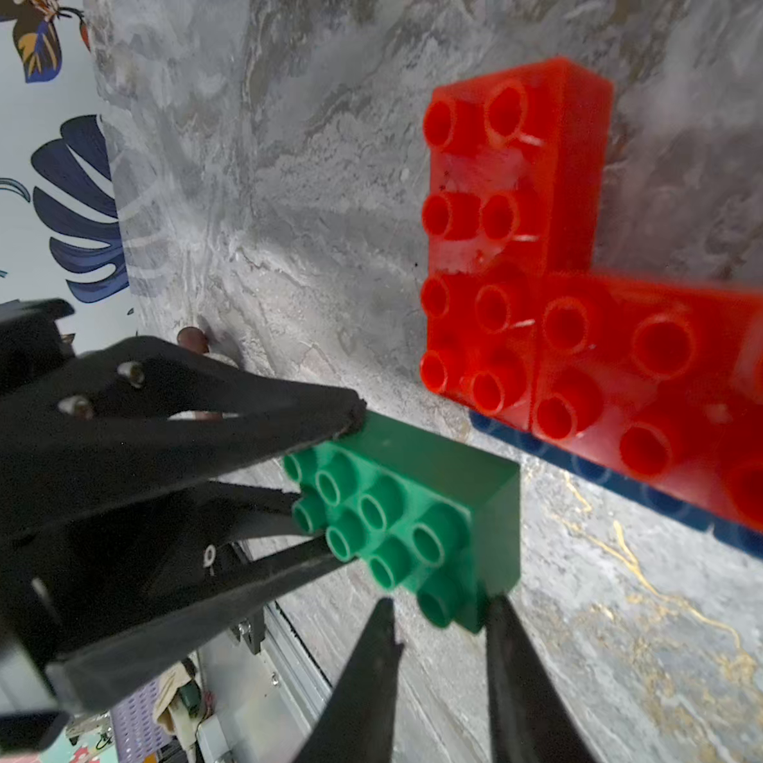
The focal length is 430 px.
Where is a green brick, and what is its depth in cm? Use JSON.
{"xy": [415, 501], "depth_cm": 10.0}
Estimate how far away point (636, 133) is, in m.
0.099
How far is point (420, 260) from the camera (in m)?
0.155
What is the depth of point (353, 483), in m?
0.114
